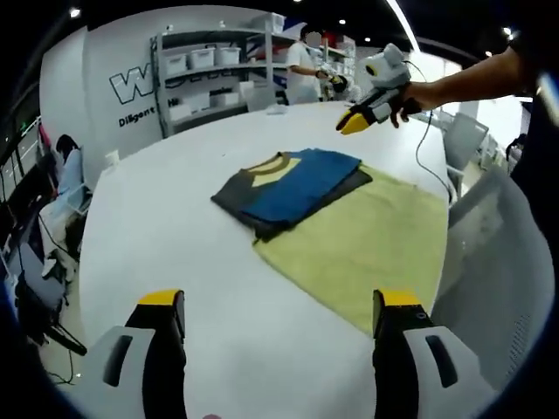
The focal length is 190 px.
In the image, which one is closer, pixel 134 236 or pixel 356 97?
pixel 134 236

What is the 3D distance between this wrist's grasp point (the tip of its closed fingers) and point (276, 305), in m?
0.083

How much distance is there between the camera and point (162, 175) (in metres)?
0.448

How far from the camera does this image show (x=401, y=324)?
6.1 cm

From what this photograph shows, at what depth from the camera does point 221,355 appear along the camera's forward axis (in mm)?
136

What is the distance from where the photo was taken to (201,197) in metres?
0.352

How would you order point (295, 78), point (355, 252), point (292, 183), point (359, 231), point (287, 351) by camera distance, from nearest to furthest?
point (287, 351)
point (355, 252)
point (359, 231)
point (292, 183)
point (295, 78)

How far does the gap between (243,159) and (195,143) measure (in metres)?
0.327

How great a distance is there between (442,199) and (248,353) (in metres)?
0.490

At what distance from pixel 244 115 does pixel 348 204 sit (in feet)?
3.323

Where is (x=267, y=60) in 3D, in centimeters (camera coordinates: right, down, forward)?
(-21.5, -205.9, 197.0)

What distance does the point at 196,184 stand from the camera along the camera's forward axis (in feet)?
1.294

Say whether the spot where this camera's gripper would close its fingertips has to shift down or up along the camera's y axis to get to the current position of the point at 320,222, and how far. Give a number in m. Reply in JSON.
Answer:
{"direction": "up", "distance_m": 0.030}

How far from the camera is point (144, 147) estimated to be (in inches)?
73.97

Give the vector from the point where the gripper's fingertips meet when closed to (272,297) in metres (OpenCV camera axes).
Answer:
(-0.010, 0.050, 0.069)

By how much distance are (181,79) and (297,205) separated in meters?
2.730

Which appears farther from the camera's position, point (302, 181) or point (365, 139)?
point (365, 139)

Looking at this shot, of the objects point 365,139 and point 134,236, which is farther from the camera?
point 365,139

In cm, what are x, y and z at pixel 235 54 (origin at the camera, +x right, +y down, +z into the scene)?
(-59.7, -192.5, 166.3)

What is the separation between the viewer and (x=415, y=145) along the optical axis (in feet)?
2.104

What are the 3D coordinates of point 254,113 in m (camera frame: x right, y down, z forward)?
(-0.187, -0.621, 1.094)

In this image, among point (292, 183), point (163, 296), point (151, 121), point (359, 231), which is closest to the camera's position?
point (163, 296)

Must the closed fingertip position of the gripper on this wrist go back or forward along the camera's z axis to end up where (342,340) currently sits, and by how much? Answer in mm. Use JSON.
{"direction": "forward", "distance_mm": 24}

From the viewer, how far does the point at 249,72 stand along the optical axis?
2.465 meters

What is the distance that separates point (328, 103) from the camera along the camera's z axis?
61.68 inches

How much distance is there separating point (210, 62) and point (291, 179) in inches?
84.60

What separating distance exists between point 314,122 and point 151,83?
2.330 meters
